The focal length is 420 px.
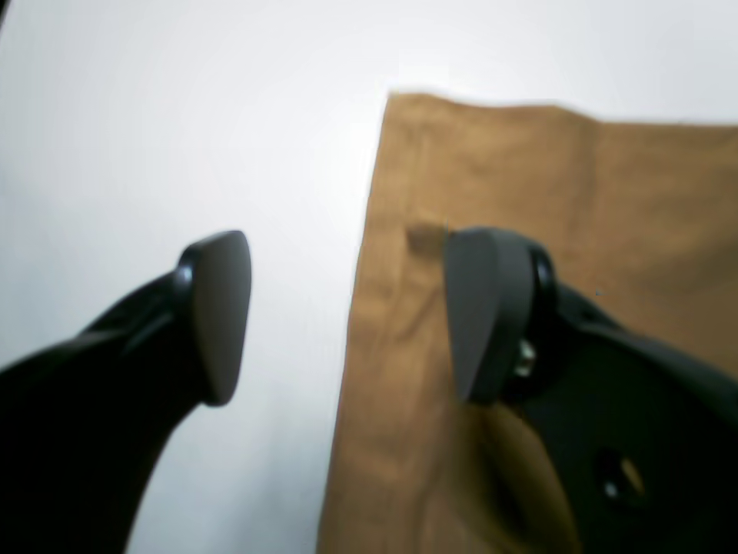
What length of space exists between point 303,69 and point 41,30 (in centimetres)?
26.8

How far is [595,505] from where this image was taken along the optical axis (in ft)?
0.23

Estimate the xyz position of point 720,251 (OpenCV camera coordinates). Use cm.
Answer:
(13.4, -0.9, 16.1)

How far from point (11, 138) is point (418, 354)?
35.6 cm

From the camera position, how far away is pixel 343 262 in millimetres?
204

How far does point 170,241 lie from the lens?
0.788 ft

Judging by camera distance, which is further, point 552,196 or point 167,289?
point 552,196

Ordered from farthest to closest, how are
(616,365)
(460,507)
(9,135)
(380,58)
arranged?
(9,135), (380,58), (460,507), (616,365)

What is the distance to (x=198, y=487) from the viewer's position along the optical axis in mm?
197

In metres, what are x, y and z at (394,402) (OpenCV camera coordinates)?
(0.011, 0.054, 0.180)

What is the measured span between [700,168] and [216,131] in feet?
0.80

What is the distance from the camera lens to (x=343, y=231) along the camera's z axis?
0.683ft

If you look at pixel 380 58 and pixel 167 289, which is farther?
pixel 380 58

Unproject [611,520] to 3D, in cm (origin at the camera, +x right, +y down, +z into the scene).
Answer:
(3.9, 3.9, 6.6)

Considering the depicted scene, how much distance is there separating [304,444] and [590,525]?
0.14m

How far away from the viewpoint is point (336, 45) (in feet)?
0.79

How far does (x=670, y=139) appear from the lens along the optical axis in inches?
7.00

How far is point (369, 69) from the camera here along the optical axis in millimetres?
229

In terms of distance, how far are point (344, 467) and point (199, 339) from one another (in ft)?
0.41

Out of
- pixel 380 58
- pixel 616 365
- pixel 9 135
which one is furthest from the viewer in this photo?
pixel 9 135

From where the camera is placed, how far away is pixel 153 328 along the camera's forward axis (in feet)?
0.23

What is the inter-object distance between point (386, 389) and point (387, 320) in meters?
0.03

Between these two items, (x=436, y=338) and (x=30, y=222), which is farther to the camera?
(x=30, y=222)
